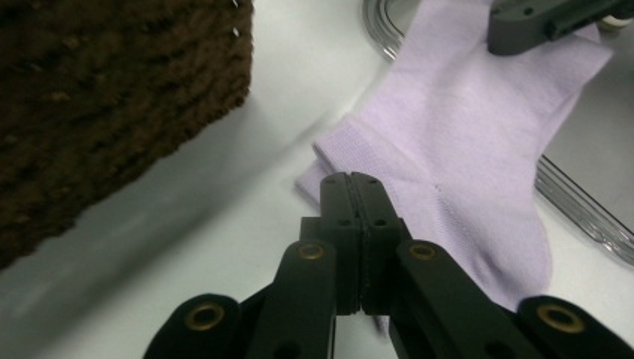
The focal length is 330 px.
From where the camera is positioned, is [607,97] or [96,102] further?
[607,97]

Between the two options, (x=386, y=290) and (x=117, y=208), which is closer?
(x=386, y=290)

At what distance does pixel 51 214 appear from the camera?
0.10 metres

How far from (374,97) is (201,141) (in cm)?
7.4

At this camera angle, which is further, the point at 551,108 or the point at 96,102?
the point at 551,108

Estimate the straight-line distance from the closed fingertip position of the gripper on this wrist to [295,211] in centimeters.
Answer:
2.4

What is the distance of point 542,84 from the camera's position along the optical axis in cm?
13.8

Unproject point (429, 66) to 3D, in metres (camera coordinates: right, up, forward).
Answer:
(0.049, 0.050, 0.142)

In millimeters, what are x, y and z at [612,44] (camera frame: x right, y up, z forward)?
(184, 85, 202)

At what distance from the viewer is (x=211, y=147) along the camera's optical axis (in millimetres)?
130

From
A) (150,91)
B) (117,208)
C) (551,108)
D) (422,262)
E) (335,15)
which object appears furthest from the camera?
(335,15)

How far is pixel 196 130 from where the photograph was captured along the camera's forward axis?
0.12 metres

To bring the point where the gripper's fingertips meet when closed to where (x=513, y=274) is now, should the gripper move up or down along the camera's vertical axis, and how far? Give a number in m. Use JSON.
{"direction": "down", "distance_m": 0.023}

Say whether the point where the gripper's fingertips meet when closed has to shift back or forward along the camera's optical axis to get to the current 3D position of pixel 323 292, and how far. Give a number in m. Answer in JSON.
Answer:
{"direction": "back", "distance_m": 0.056}

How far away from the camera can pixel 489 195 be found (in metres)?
0.12

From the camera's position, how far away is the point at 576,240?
0.15 metres

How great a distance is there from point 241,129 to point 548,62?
137mm

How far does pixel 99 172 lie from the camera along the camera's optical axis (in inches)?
3.92

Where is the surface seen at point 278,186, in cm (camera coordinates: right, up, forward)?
(-1.6, -0.3, 13.0)

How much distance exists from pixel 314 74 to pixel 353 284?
108 millimetres

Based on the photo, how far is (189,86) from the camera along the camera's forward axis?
0.10 meters

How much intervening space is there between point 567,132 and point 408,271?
16.1 centimetres

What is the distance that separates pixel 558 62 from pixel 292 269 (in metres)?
0.15

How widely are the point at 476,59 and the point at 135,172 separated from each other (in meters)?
0.14

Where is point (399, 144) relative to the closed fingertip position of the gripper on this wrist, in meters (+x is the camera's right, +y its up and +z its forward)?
(0.023, 0.021, 0.014)

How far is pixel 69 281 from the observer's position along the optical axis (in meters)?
0.10

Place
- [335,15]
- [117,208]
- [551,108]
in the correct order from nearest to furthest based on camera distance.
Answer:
[117,208]
[551,108]
[335,15]
